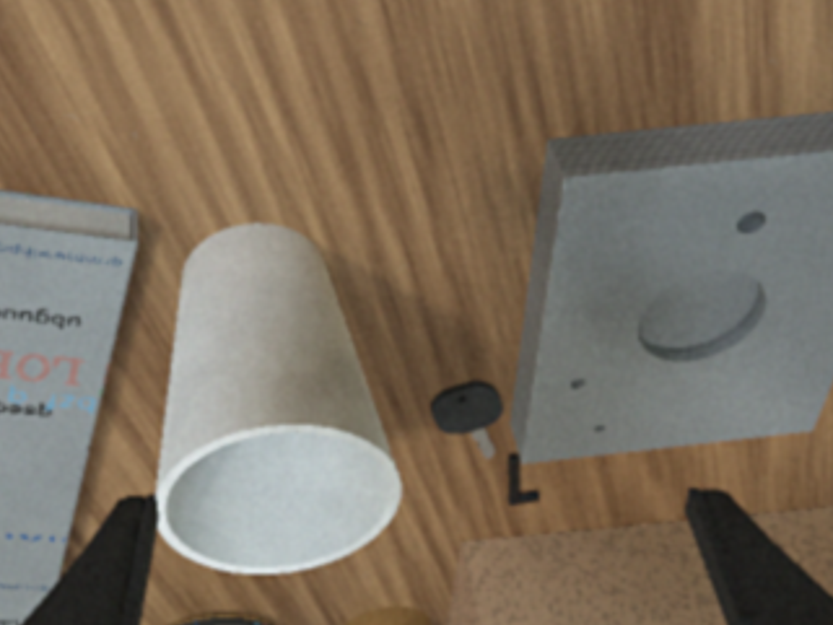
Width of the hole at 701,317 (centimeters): 4.6
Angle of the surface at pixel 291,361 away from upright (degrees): 7
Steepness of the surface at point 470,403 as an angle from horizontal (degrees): 2
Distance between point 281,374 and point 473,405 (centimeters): 15.4
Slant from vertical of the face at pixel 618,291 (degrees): 90
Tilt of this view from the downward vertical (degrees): 47
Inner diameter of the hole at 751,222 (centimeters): 1.0
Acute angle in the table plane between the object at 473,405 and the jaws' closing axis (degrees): 71
